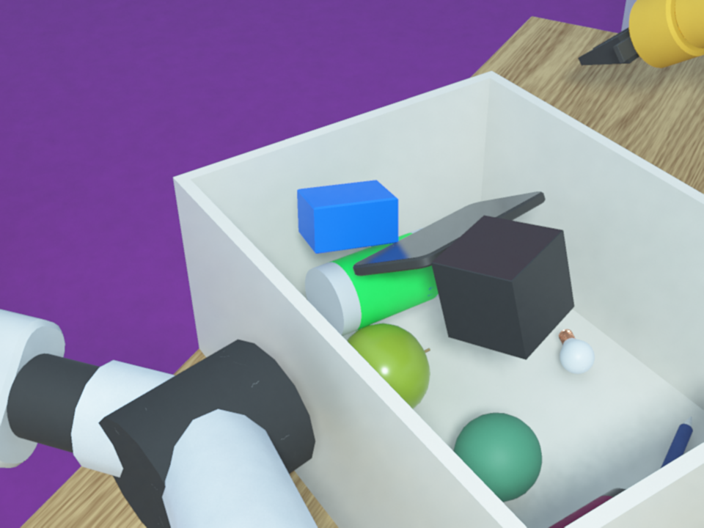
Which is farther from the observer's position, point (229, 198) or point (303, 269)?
point (303, 269)

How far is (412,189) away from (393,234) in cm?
13.9

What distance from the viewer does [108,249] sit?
2.472 meters

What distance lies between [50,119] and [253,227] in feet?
7.975

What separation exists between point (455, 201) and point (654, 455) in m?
0.292

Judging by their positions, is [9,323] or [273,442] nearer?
[273,442]

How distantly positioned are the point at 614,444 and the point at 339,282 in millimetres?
237

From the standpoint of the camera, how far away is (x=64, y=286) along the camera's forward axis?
2357 millimetres

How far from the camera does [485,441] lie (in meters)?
0.653

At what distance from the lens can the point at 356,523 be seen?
640 millimetres

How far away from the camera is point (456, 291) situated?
64.0 centimetres

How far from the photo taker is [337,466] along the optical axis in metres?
0.631

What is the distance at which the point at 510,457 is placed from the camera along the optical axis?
64.7 cm

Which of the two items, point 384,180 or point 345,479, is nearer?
point 345,479

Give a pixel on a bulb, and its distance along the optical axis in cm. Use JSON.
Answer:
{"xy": [575, 353], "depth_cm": 76.7}

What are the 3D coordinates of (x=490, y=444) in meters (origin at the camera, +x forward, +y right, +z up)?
(0.651, 0.093, -0.121)

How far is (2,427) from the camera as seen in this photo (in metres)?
0.585

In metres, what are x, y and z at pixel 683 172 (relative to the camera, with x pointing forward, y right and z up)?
(1.022, 0.347, 0.096)
